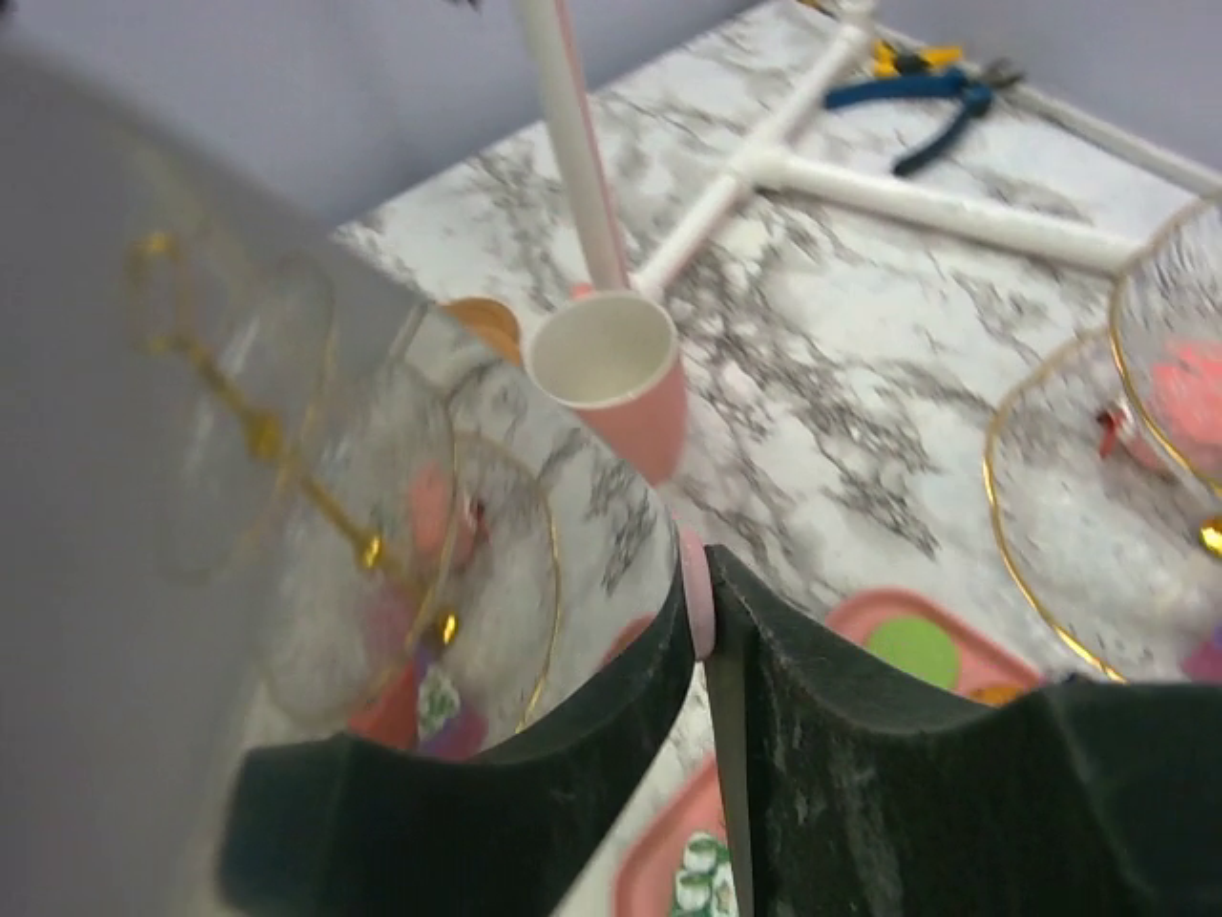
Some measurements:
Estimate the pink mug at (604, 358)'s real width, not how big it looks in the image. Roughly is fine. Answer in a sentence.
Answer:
A grasp on the pink mug at (604, 358) requires a jaw opening of about 95 millimetres.
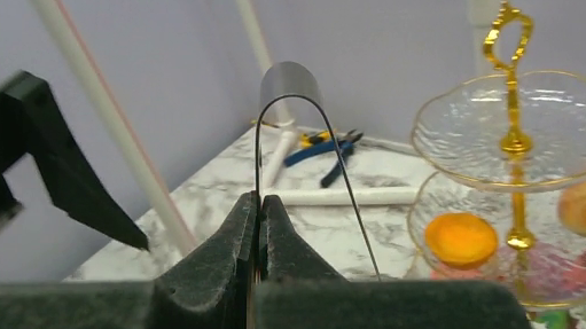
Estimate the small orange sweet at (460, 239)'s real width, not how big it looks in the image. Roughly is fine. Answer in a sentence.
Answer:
A grasp on the small orange sweet at (460, 239) requires a jaw opening of about 59 millimetres.
